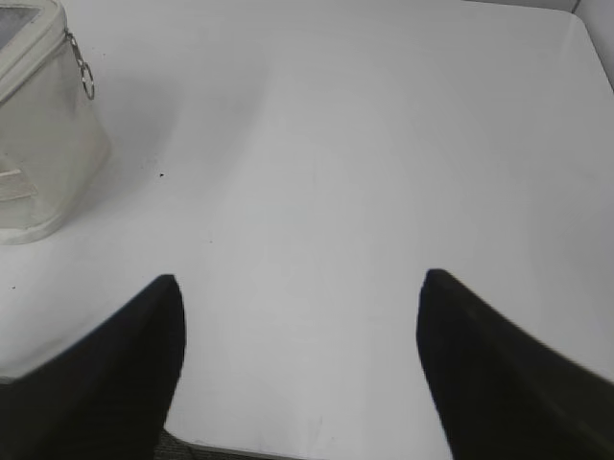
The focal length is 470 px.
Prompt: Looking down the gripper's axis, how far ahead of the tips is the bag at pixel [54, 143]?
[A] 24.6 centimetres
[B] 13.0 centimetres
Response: A

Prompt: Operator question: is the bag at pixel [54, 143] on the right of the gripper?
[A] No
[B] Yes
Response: A

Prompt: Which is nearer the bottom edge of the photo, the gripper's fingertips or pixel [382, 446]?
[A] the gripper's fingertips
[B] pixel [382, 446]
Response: B

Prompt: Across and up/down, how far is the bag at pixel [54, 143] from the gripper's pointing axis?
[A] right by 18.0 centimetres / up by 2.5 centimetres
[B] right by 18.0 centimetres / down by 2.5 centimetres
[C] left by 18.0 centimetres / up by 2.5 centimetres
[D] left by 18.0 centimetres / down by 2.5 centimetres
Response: D

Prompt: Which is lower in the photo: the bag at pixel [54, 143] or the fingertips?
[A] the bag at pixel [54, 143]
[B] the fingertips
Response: B

